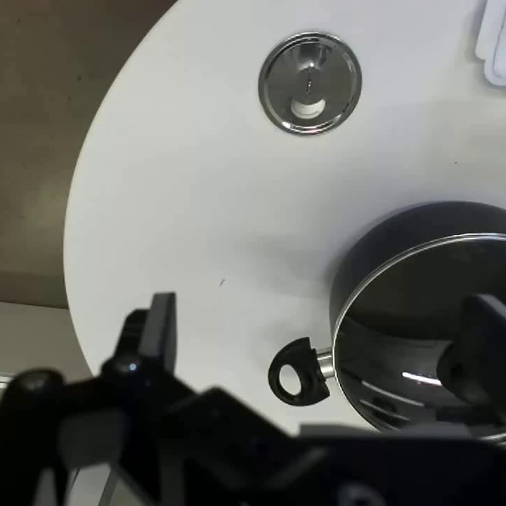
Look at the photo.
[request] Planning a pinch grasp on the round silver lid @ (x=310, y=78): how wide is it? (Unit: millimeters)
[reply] about 100 mm
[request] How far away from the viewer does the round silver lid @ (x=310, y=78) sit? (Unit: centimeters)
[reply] about 51.3 cm
